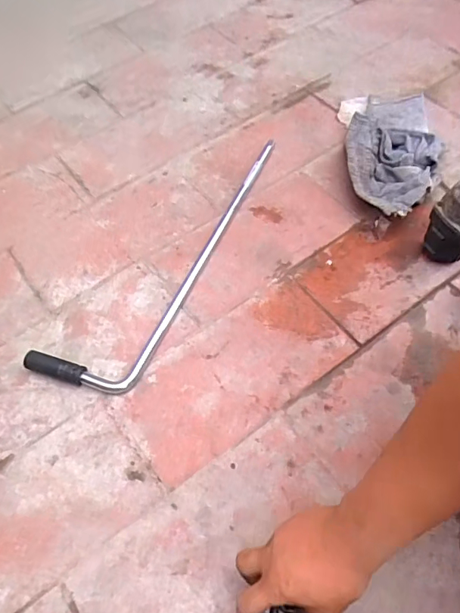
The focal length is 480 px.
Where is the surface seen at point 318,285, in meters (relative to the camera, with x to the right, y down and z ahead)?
(0.125, -0.029, 0.677)

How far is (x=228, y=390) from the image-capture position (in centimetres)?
60.0

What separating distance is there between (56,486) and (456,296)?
0.57 meters

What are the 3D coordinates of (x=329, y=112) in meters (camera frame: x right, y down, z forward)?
(0.181, -0.353, 0.868)

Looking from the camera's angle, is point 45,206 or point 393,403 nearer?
point 393,403

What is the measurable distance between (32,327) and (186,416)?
25.4 centimetres

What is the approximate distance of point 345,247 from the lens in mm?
707

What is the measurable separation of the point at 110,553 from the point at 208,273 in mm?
374

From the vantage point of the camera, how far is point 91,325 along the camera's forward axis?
2.152ft

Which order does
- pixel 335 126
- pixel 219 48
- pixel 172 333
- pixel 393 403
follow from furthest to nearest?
pixel 219 48 → pixel 335 126 → pixel 172 333 → pixel 393 403

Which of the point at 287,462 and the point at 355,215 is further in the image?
the point at 355,215

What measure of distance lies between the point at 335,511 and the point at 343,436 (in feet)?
0.51

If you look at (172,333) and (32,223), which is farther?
(32,223)

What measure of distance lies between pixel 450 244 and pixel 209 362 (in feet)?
1.17

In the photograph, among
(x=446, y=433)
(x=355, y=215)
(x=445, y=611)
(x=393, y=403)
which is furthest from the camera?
(x=355, y=215)

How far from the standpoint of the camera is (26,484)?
1.802 ft

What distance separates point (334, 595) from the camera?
0.39 meters

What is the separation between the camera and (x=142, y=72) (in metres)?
0.92

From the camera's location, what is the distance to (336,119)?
859mm

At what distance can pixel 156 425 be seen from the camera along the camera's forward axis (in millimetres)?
578

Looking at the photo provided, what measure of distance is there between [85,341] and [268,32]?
74.5 cm

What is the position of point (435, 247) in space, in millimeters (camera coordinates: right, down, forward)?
(284, -81, 659)

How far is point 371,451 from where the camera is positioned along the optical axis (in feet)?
1.83
